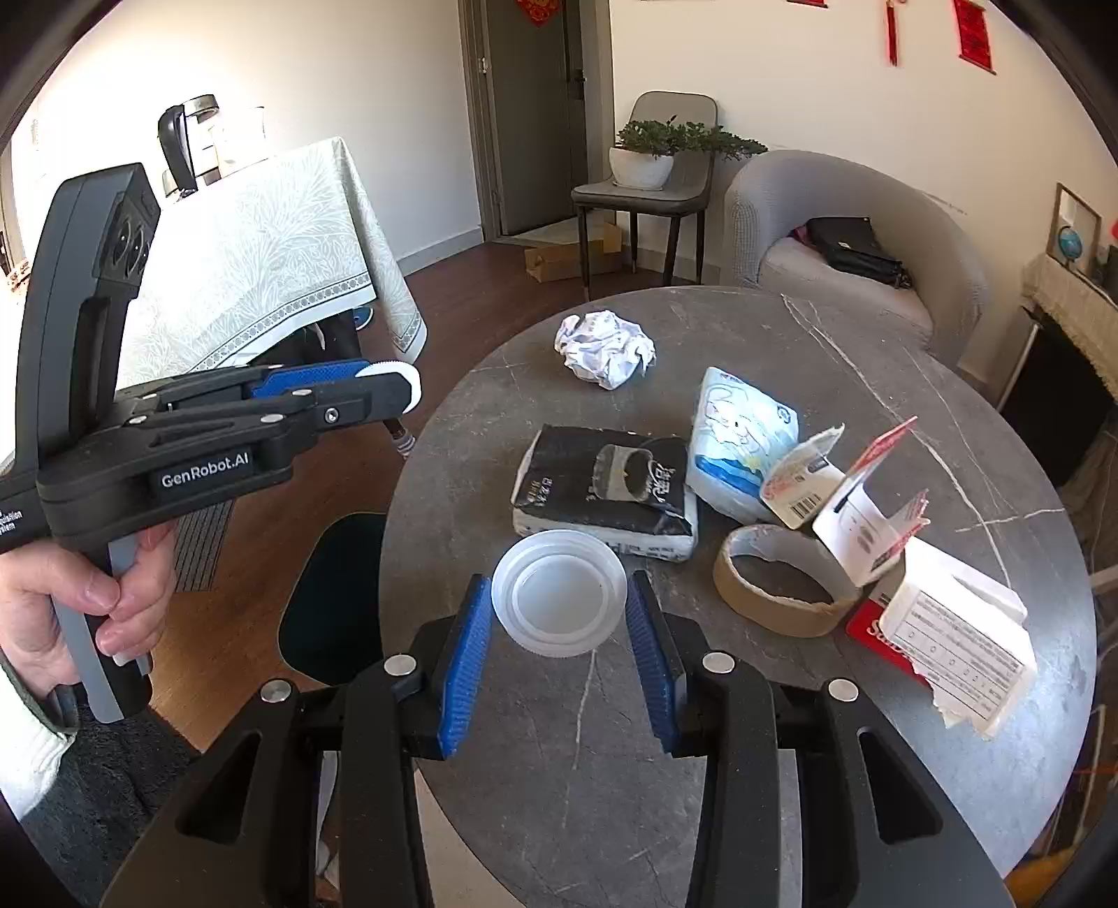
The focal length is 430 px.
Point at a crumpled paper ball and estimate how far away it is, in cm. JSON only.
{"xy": [606, 346], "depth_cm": 23.3}
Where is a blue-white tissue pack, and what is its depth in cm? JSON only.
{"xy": [741, 434], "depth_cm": 17.3}
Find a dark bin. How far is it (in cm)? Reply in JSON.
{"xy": [336, 594], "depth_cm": 50.5}
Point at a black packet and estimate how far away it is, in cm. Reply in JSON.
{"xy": [605, 489], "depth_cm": 16.9}
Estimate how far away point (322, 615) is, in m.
0.47
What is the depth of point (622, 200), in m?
1.14
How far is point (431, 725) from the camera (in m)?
0.07
